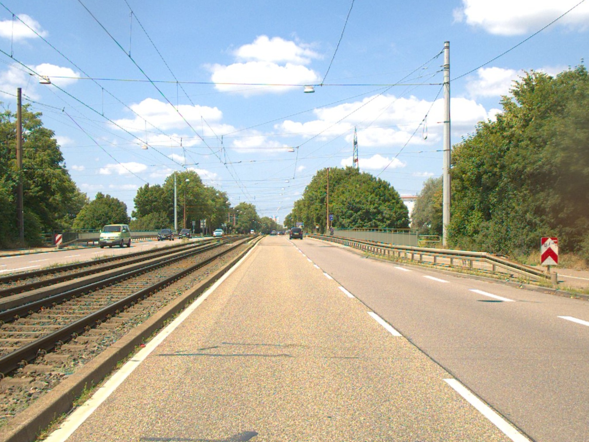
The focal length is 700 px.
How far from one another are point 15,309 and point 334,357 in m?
5.93

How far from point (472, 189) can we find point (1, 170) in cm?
3641

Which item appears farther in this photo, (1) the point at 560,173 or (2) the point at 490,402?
(1) the point at 560,173

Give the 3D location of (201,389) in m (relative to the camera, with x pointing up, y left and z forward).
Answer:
(-1.49, 0.86, 6.53)

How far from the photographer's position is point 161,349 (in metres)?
8.55

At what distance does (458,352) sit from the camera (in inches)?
346

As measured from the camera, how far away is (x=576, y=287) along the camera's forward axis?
59.7ft

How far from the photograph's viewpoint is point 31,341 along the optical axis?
908 cm

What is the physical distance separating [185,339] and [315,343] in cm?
176

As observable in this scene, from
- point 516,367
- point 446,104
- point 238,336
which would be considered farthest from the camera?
point 446,104

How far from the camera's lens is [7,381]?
268 inches

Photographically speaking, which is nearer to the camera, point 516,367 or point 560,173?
point 516,367

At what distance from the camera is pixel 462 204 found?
39.3m

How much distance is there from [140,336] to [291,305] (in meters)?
5.17

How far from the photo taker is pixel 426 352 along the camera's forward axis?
8.74 m

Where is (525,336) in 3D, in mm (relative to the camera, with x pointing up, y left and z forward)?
(-1614, -3402, 10401)

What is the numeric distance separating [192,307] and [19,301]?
3364mm

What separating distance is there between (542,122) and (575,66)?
5.11 meters

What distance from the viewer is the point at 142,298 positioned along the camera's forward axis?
47.2 ft

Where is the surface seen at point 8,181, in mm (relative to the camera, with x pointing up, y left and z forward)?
(2787, 21215, 51861)

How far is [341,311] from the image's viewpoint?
12.9 metres

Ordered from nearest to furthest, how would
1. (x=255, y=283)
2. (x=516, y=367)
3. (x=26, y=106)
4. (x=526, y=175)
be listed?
(x=516, y=367)
(x=255, y=283)
(x=526, y=175)
(x=26, y=106)

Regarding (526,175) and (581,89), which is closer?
(581,89)
